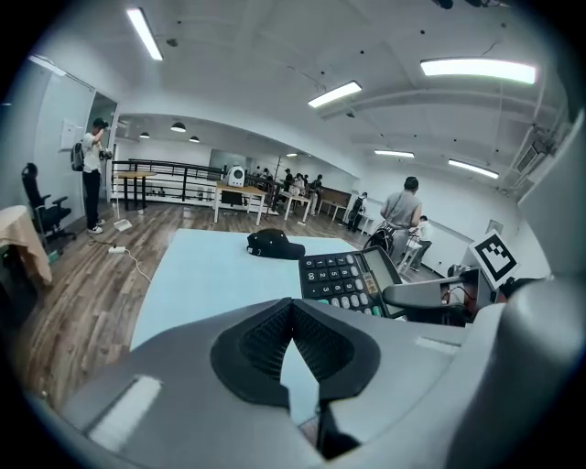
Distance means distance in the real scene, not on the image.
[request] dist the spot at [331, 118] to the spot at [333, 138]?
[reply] I'd say 0.71 metres.
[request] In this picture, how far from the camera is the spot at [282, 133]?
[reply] Looks like 3.16 metres.
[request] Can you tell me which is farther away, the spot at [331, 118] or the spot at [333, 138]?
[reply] The spot at [333, 138] is farther.
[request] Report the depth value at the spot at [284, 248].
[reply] Looks like 0.62 metres.
